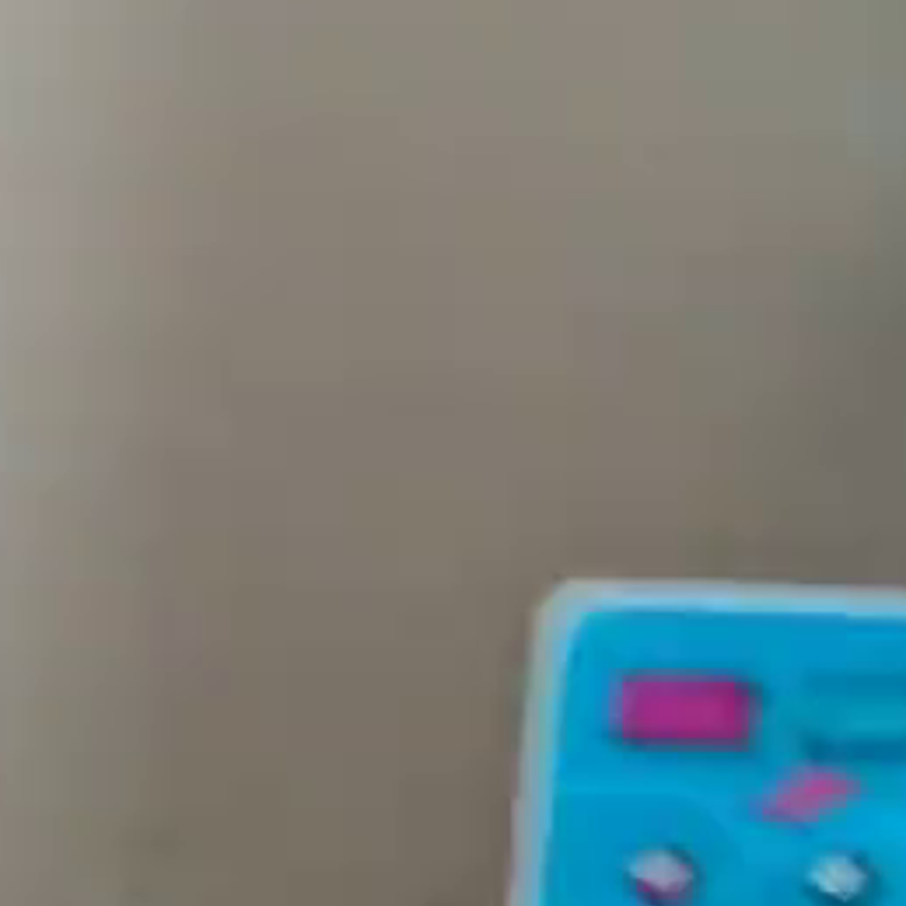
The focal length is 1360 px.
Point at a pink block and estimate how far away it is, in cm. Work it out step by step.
Pixel: (697, 711)
Opposite edges: (613, 711), (757, 711)
Size in pixels = 757 − 613 = 144 px
Real size ≈ 2.5 cm
Depth = focal length × real size / size in pixels = 1360 × 2.5 / 144 = 23.6 cm
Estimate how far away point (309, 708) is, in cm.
24.2
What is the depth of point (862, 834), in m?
0.246
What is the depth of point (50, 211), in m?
0.217
